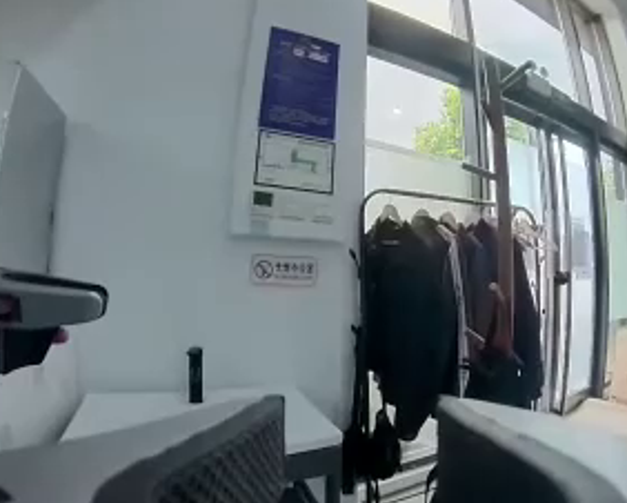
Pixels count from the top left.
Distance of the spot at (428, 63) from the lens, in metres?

1.805 m.

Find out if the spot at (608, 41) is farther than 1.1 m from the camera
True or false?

True.

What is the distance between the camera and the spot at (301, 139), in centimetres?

122.4 cm.

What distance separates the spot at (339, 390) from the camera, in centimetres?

124.1 cm.

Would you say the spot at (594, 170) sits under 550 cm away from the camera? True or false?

True.

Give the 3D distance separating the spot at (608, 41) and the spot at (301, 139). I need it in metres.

4.469 m.

